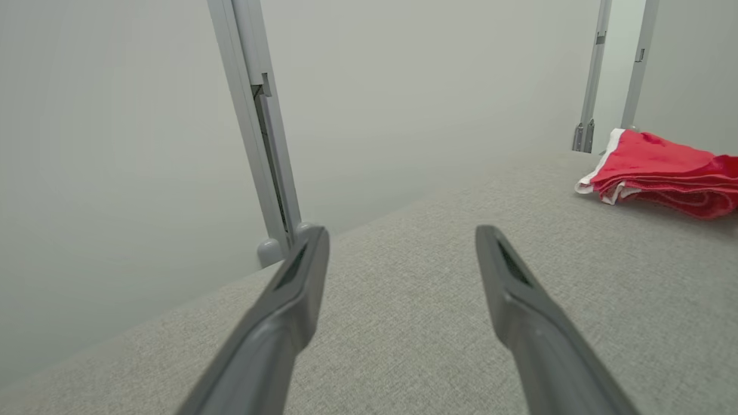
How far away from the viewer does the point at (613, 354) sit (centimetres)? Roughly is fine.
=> approx. 21 centimetres
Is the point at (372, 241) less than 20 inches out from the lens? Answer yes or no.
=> yes
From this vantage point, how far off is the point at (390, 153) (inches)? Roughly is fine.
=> approx. 30 inches
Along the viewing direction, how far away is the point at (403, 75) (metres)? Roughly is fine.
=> approx. 0.71 metres
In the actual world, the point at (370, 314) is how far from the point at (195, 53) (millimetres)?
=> approx. 434 millimetres
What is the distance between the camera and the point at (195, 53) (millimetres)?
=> approx. 511 millimetres
